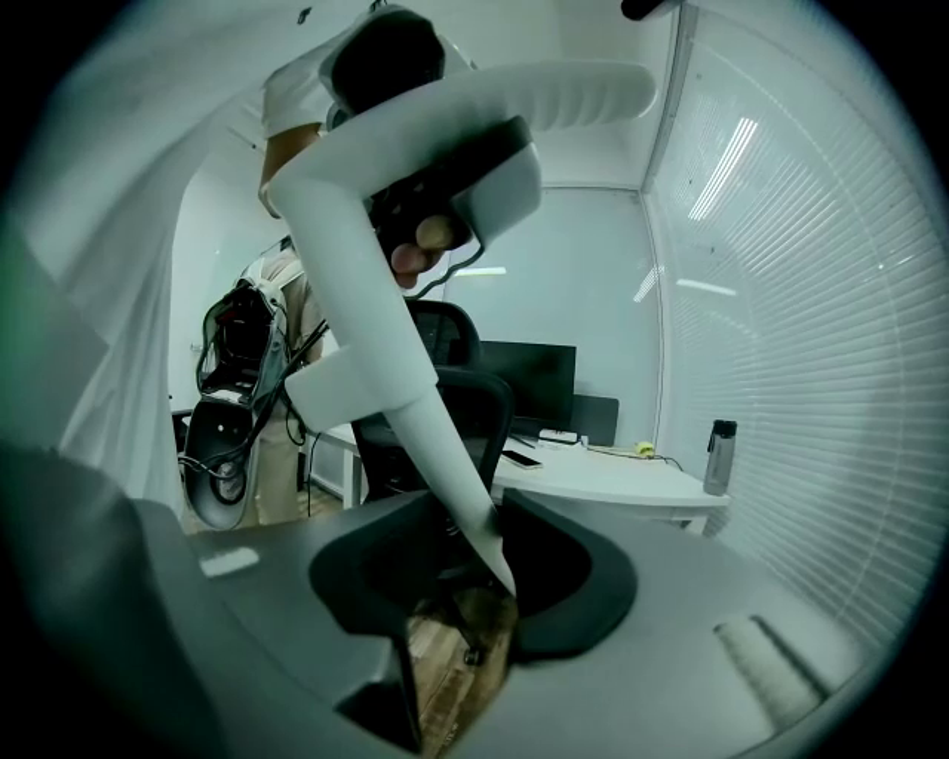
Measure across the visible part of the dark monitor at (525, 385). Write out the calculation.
Physical size ~ 34.5 cm
Edge pixels: (523, 419), (528, 345)
Size in the image = sqrt((528 - 523)**2 + (419 - 345)**2) = 74 px
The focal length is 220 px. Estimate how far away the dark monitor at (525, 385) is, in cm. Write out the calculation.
Depth = focal length * physical size / size in the image = 220 * 34.5 / 74 = 102.6 cm
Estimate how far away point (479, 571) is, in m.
0.514
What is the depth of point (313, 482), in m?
1.514
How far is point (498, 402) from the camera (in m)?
0.472
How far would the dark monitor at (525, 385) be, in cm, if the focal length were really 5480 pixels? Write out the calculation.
Depth = focal length * physical size / size in the image = 5480 * 34.5 / 74 = 2554.9 cm
